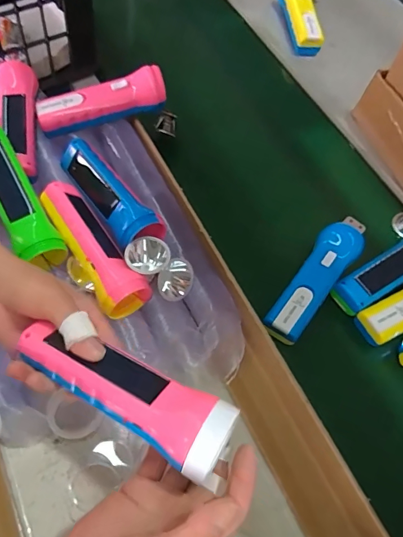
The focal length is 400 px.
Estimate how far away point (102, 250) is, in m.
0.400
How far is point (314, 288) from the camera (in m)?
0.444
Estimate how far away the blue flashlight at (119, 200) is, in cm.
44.4
